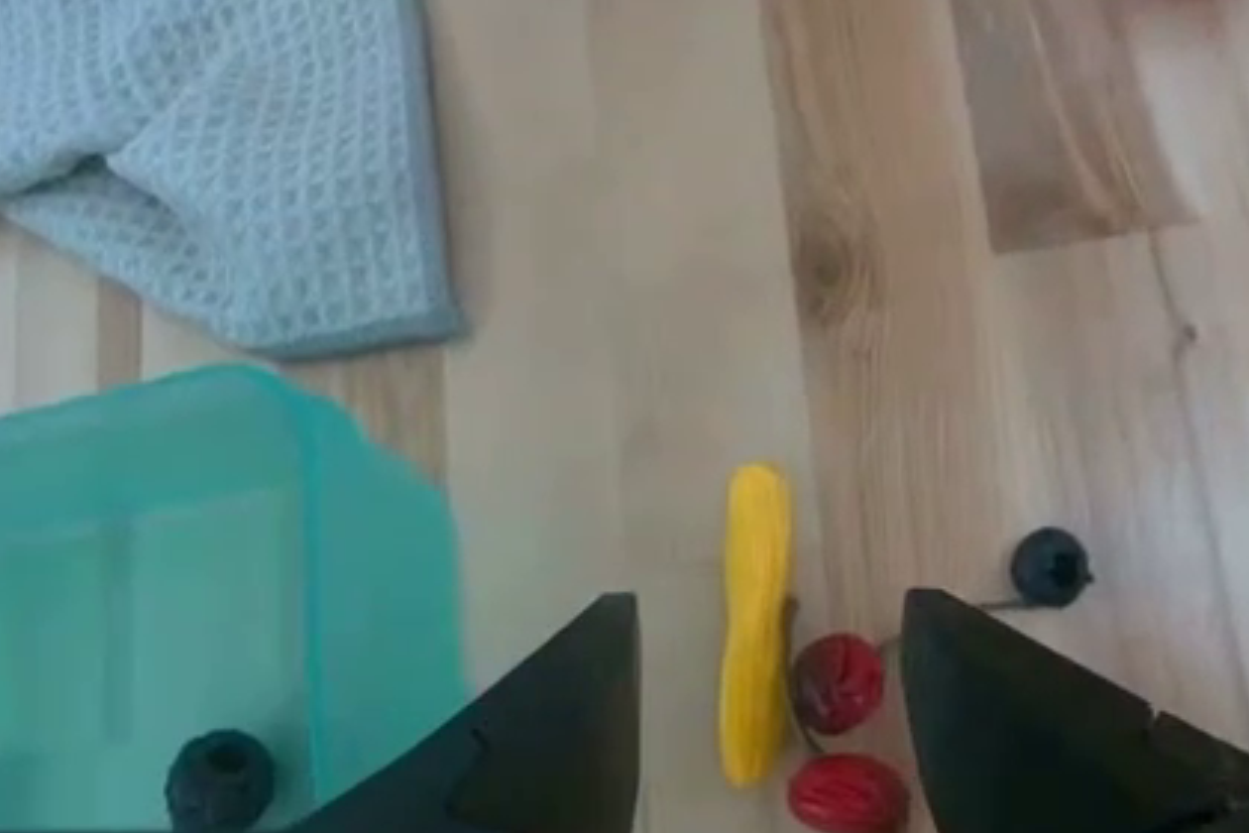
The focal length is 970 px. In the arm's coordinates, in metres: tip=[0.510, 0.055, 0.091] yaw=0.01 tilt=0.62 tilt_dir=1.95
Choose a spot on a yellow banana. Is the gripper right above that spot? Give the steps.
Yellow banana: at (750, 620)
Where the gripper would land: (840, 643)
Offset right in the picture ~ -0.019 m
Offset up in the picture ~ 0.004 m
Picture right, in the arm's axes = (cos(yaw), sin(yaw)) = (cos(0.01), sin(0.01)) = (1.000, 0.010)
Picture up, in the arm's axes = (-sin(yaw), cos(yaw)) = (-0.010, 1.000)
Move = offset right * picture right + offset up * picture up = -0.019 * (1.000, 0.010) + 0.004 * (-0.010, 1.000) = (-0.019, 0.004) m
New position = tip + move = (0.510, 0.055) + (-0.019, 0.004) = (0.491, 0.059) m
Length of the move = sqrt((-0.019)**2 + 0.004**2) = 0.019 m
Lined up (within 0.02 m)? 0.019 < 0.02, so yes
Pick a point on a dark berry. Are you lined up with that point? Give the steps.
Dark berry: at (1054, 563)
Where the gripper would land: (840, 643)
Offset right in the picture ~ 0.041 m
Offset up in the picture ~ 0.015 m
Picture right, in the arm's axes = (cos(yaw), sin(yaw)) = (cos(0.01), sin(0.01)) = (1.000, 0.010)
Picture up, in the arm's axes = (-sin(yaw), cos(yaw)) = (-0.010, 1.000)
Move = offset right * picture right + offset up * picture up = 0.041 * (1.000, 0.010) + 0.015 * (-0.010, 1.000) = (0.041, 0.015) m
New position = tip + move = (0.510, 0.055) + (0.041, 0.015) = (0.551, 0.070) m
Length of the move = sqrt(0.041**2 + 0.015**2) = 0.044 m
Lined up (within 0.02 m)? 0.044 >= 0.02, so no
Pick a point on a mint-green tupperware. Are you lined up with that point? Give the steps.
Mint-green tupperware: at (55, 620)
Where the gripper would land: (840, 643)
Offset right in the picture ~ -0.206 m
Offset up in the picture ~ 0.006 m
Picture right, in the arm's axes = (cos(yaw), sin(yaw)) = (cos(0.01), sin(0.01)) = (1.000, 0.010)
Picture up, in the arm's axes = (-sin(yaw), cos(yaw)) = (-0.010, 1.000)
Move = offset right * picture right + offset up * picture up = -0.206 * (1.000, 0.010) + 0.006 * (-0.010, 1.000) = (-0.206, 0.004) m
New position = tip + move = (0.510, 0.055) + (-0.206, 0.004) = (0.304, 0.059) m
Length of the move = sqrt((-0.206)**2 + 0.004**2) = 0.206 m
Lined up (within 0.02 m)? 0.206 >= 0.02, so no
